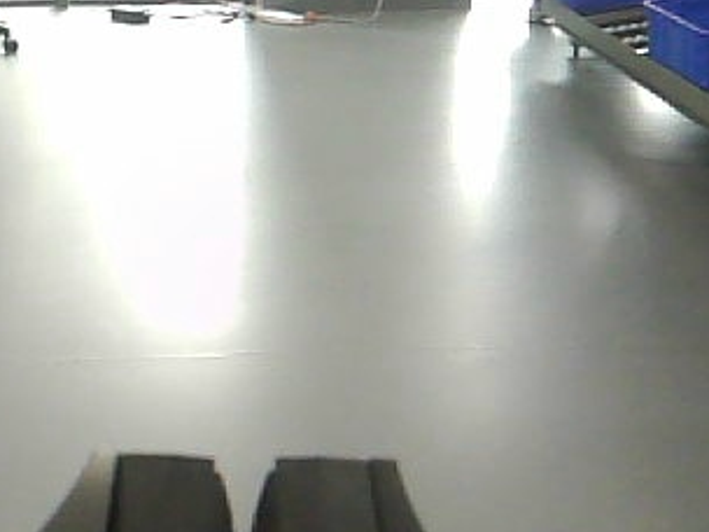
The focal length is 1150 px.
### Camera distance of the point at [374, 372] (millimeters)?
2055 millimeters

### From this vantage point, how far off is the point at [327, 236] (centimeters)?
262.8 centimeters

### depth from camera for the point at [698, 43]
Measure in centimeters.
308.9 centimeters

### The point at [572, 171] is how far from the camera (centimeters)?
308.9 centimeters

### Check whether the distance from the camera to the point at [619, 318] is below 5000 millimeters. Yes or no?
Yes

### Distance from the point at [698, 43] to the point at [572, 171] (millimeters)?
444 millimeters

